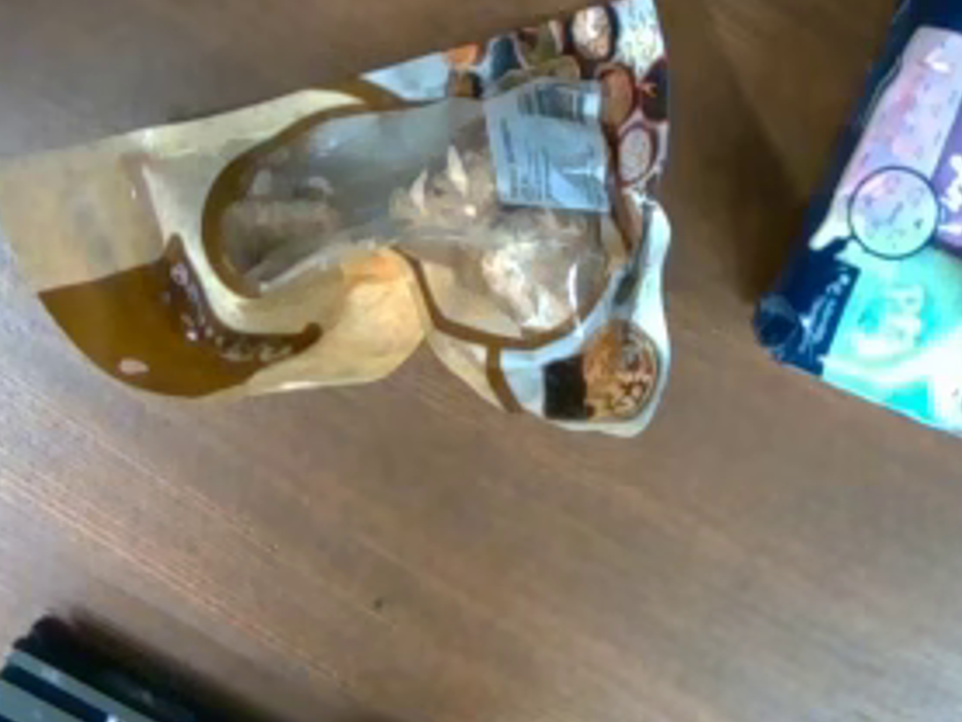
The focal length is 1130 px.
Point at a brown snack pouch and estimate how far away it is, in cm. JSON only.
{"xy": [408, 206], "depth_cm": 35.7}
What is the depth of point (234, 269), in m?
0.352
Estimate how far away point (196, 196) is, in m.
0.365
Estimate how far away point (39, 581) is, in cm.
41.3
